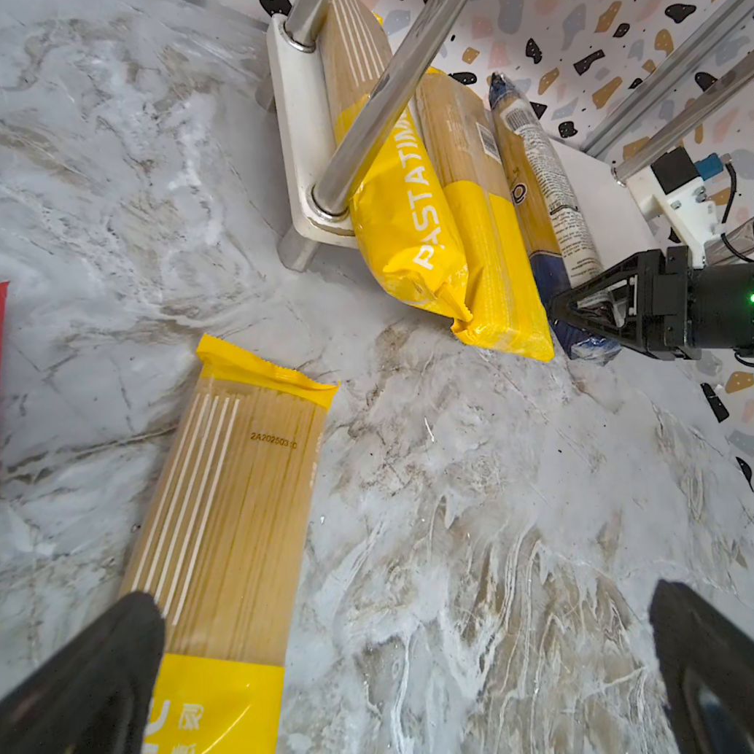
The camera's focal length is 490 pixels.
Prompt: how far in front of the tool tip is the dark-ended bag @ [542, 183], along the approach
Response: 391 millimeters

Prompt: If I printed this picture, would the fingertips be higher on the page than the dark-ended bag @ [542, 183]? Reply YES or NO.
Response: NO

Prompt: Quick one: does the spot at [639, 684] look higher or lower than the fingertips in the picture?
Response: lower

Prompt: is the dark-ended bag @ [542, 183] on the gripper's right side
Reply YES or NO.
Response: YES

